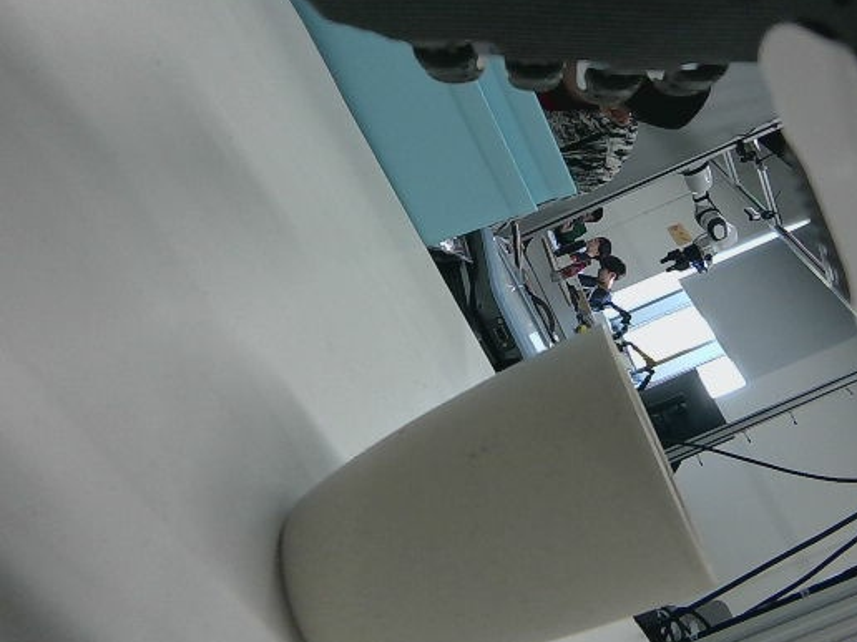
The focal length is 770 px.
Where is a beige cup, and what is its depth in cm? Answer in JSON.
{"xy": [519, 520], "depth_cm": 18.6}
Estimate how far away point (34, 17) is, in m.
0.207
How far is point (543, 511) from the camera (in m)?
0.185
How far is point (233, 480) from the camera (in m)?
0.207
